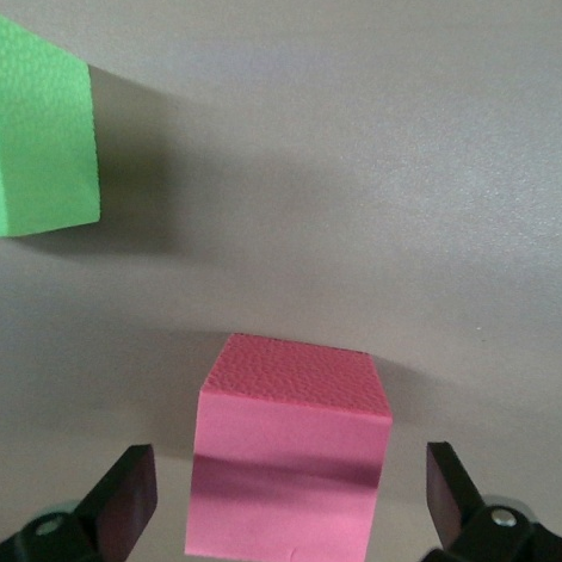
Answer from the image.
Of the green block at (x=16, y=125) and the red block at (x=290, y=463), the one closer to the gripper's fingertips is the red block.
